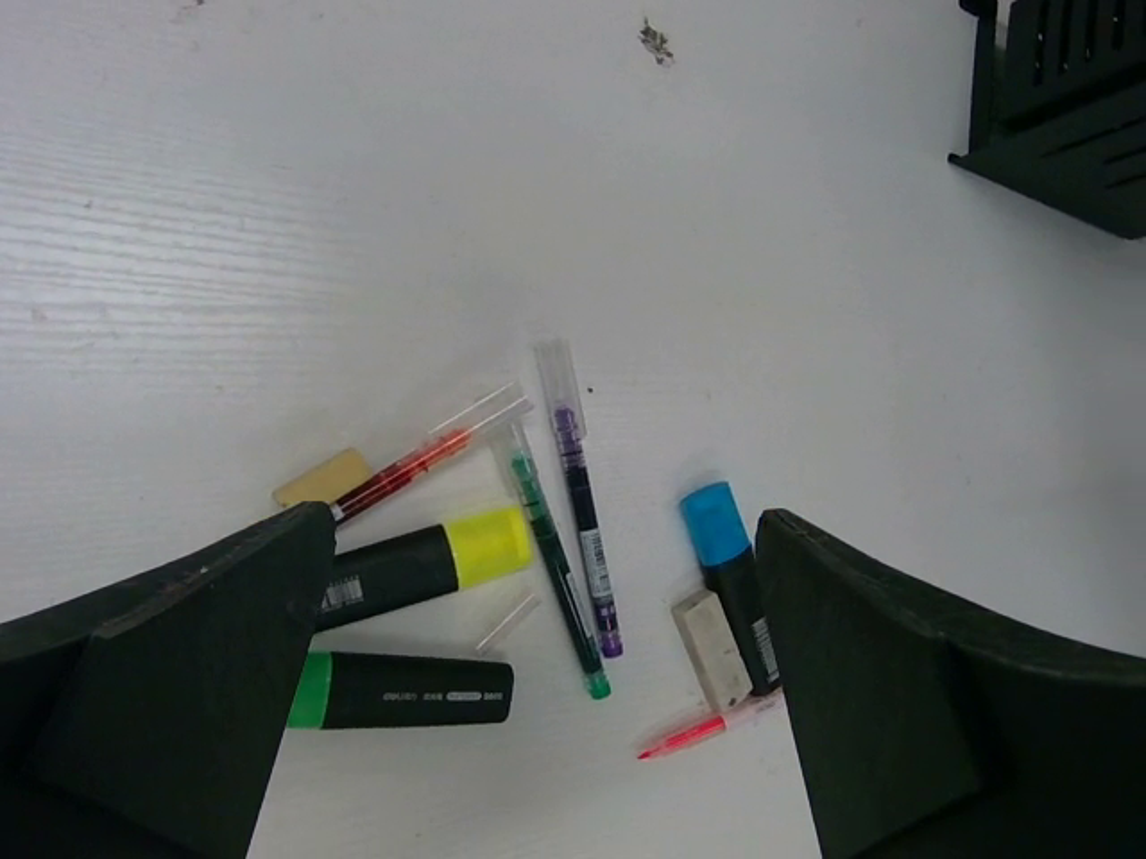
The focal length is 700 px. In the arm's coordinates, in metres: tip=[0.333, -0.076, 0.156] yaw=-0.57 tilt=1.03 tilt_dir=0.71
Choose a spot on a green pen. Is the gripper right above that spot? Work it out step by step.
Green pen: at (555, 573)
Spot straight below the gripper: (397, 508)
Offset right in the image ≈ 0.066 m
Offset up in the image ≈ -0.027 m
Image right, in the arm's axes = (cos(yaw), sin(yaw)) = (cos(-0.57), sin(-0.57)) = (0.842, -0.540)
Image up, in the arm's axes = (-sin(yaw), cos(yaw)) = (0.540, 0.842)
Move = offset right · image right + offset up · image up = 0.066 · (0.842, -0.540) + (-0.027) · (0.540, 0.842) = (0.041, -0.058) m
Goal = tip + move = (0.333, -0.076) + (0.041, -0.058) = (0.374, -0.134) m
Distance to move = √(0.041² + (-0.058)²) = 0.071 m
Lined up (within 0.02 m)? 0.071 ≥ 0.02, so no
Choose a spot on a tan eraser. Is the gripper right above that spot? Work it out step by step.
Tan eraser: at (324, 476)
Spot straight below the gripper: (397, 508)
Offset right in the image ≈ -0.030 m
Offset up in the image ≈ 0.012 m
Image right, in the arm's axes = (cos(yaw), sin(yaw)) = (cos(-0.57), sin(-0.57)) = (0.842, -0.540)
Image up, in the arm's axes = (-sin(yaw), cos(yaw)) = (0.540, 0.842)
Move = offset right · image right + offset up · image up = -0.030 · (0.842, -0.540) + 0.012 · (0.540, 0.842) = (-0.019, 0.026) m
Goal = tip + move = (0.333, -0.076) + (-0.019, 0.026) = (0.314, -0.050) m
Distance to move = √((-0.019)² + 0.026²) = 0.032 m
Lined up (within 0.02 m)? 0.032 ≥ 0.02, so no
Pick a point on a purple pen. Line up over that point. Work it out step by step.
Purple pen: at (586, 518)
Spot straight below the gripper: (397, 508)
Offset right in the image ≈ 0.079 m
Offset up in the image ≈ -0.004 m
Image right, in the arm's axes = (cos(yaw), sin(yaw)) = (cos(-0.57), sin(-0.57)) = (0.842, -0.540)
Image up, in the arm's axes = (-sin(yaw), cos(yaw)) = (0.540, 0.842)
Move = offset right · image right + offset up · image up = 0.079 · (0.842, -0.540) + (-0.004) · (0.540, 0.842) = (0.064, -0.046) m
Goal = tip + move = (0.333, -0.076) + (0.064, -0.046) = (0.397, -0.122) m
Distance to move = √(0.064² + (-0.046)²) = 0.079 m
Lined up already (within 0.02 m)? 0.079 ≥ 0.02, so no
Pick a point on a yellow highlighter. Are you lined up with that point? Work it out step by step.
Yellow highlighter: at (419, 559)
Spot straight below the gripper: (397, 508)
Offset right in the image ≈ 0.006 m
Offset up in the image ≈ -0.019 m
Image right, in the arm's axes = (cos(yaw), sin(yaw)) = (cos(-0.57), sin(-0.57)) = (0.842, -0.540)
Image up, in the arm's axes = (-sin(yaw), cos(yaw)) = (0.540, 0.842)
Move = offset right · image right + offset up · image up = 0.006 · (0.842, -0.540) + (-0.019) · (0.540, 0.842) = (-0.005, -0.019) m
Goal = tip + move = (0.333, -0.076) + (-0.005, -0.019) = (0.328, -0.095) m
Distance to move = √((-0.005)² + (-0.019)²) = 0.01965 m
Lined up (within 0.02 m)? 0.01965 < 0.02, so yes
